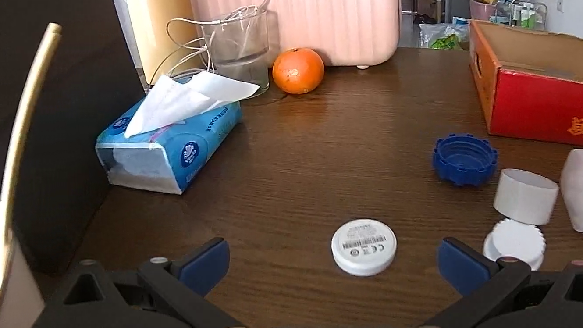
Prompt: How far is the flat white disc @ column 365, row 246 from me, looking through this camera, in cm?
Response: 19.2 centimeters

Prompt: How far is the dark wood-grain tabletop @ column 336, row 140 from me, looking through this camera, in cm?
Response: 30.8 centimeters

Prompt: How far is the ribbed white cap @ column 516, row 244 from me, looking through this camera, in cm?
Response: 17.1 centimeters

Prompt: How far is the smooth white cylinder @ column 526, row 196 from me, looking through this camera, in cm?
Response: 18.0 centimeters

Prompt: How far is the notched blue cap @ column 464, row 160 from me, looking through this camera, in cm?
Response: 24.6 centimeters

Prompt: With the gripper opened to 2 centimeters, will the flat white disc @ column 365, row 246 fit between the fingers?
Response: Nope

